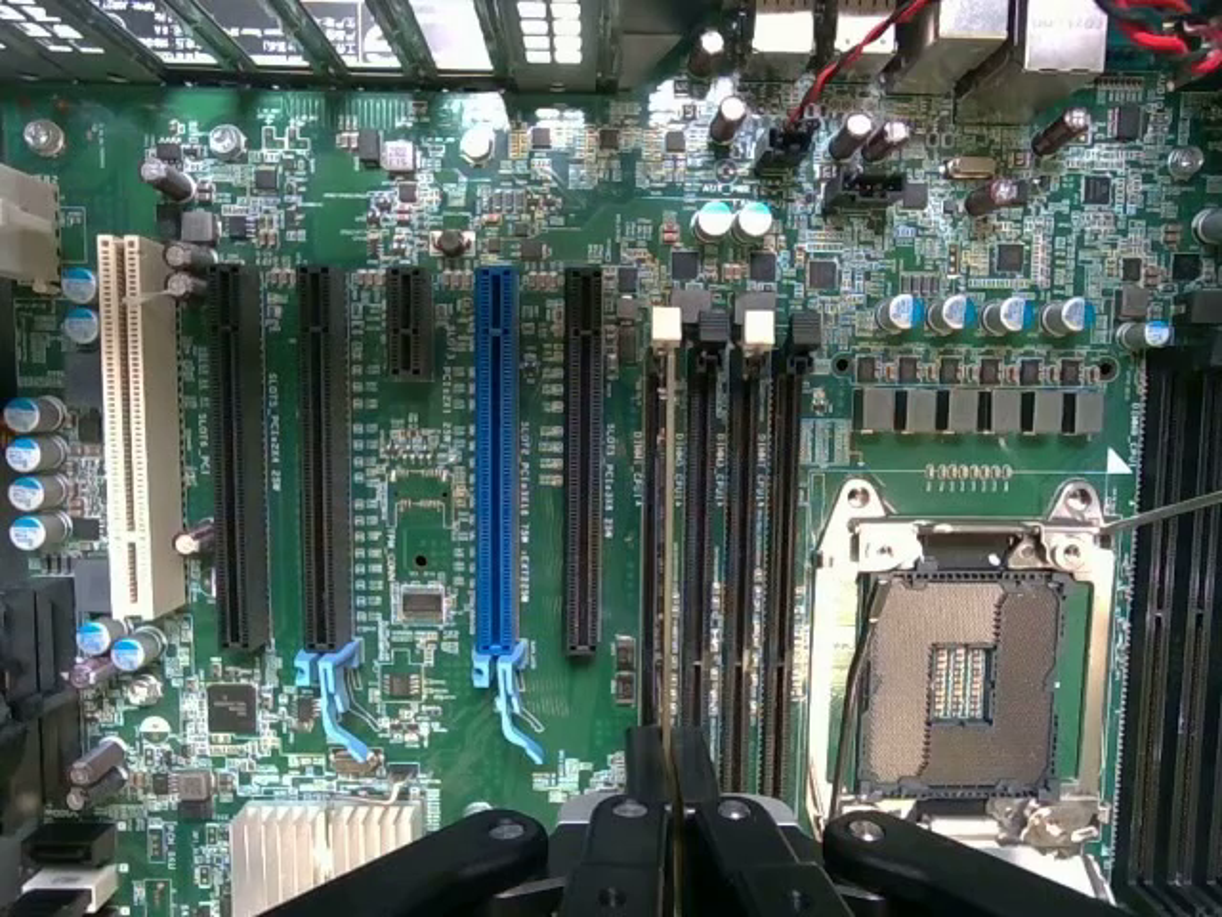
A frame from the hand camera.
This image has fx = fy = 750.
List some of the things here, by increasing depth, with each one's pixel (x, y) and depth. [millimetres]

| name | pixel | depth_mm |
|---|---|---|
| red wire | [1146, 39] | 165 |
| green computer motherboard | [716, 360] | 169 |
| silver metal heatsink | [281, 853] | 182 |

